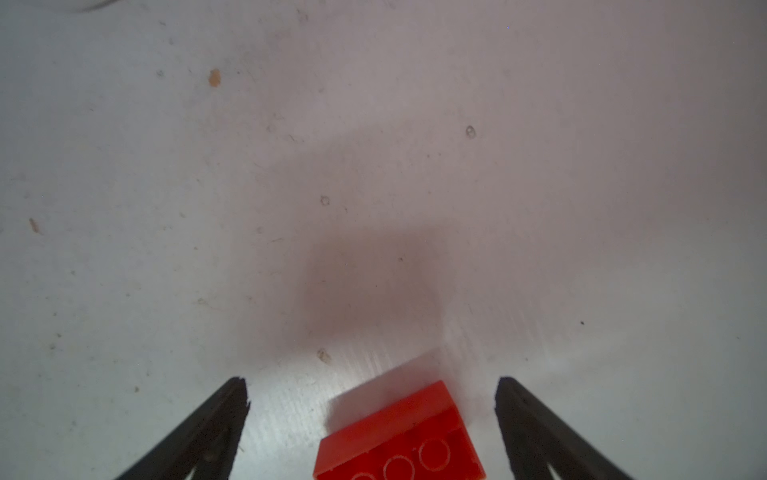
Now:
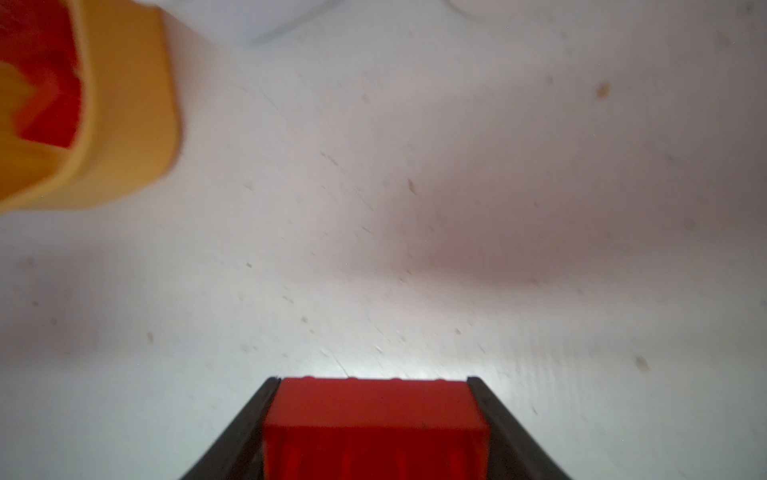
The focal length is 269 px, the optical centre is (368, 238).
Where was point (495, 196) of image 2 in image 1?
[135, 215]
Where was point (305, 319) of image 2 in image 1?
out of view
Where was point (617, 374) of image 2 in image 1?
[307, 374]
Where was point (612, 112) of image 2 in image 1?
[228, 98]
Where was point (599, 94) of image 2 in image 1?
[212, 80]
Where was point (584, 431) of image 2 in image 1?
[295, 450]
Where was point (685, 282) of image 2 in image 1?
[338, 258]
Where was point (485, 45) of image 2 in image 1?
[79, 40]
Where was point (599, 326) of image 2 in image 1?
[278, 330]
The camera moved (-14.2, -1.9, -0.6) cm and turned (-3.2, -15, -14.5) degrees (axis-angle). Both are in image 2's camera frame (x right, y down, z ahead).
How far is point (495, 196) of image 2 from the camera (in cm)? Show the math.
Match in image 1: (135, 215)
Lens distortion: small
With the camera's turn undone = (135, 215) rotated by (3.2, 15, 14.5) degrees = (247, 163)
Shift in x = 247 - 495 = -248 px
Pixels from centre = 247 - 368 = -121 px
Depth = (focal length * move right - pixels from centre * move ahead) / shift = (269 * (-14.2) - (-121) * (-0.6)) / (-248) = (-3819.8 - 72.6) / (-248) = -3892.4 / (-248) = 15.7 cm
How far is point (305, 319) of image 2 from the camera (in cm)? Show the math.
Match in image 1: out of view, so can't triangulate
Estimated depth ≈ 19.1 cm
